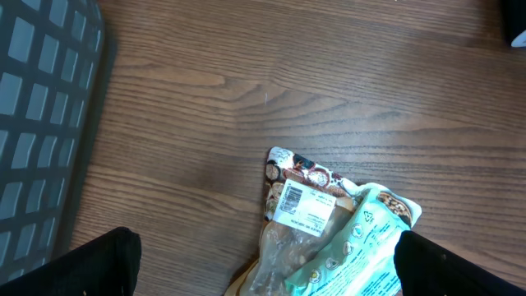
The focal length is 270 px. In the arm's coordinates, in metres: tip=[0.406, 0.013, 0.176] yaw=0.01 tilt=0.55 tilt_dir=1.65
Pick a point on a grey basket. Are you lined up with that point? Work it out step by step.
Grey basket: pixel (52, 29)
Going straight down, the gripper lands at: (269, 200)
Gap right in the image ~ -0.156 m
Gap up in the image ~ 0.126 m
Image right, in the arm's axes = (cos(yaw), sin(yaw)) = (cos(0.01), sin(0.01)) = (1.000, 0.010)
Image up, in the arm's axes = (-sin(yaw), cos(yaw)) = (-0.010, 1.000)
Move = gap right * image right + gap up * image up = -0.156 * (1.000, 0.010) + 0.126 * (-0.010, 1.000) = (-0.157, 0.124) m
New position = tip + move = (0.406, 0.013) + (-0.157, 0.124) = (0.249, 0.137) m
Length of the move = sqrt((-0.157)**2 + 0.124**2) = 0.200 m
Lined up (within 0.02 m)? 0.200 >= 0.02, so no
